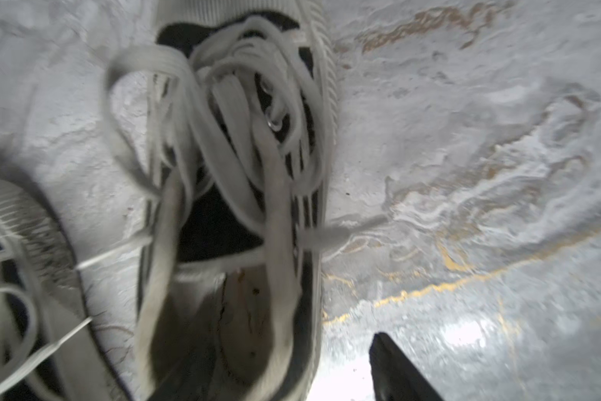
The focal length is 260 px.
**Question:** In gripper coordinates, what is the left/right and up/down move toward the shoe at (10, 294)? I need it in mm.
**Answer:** Left by 187 mm; down by 38 mm

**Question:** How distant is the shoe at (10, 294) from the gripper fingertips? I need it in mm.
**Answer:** Roughly 201 mm

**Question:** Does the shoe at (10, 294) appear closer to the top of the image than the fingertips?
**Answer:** Yes

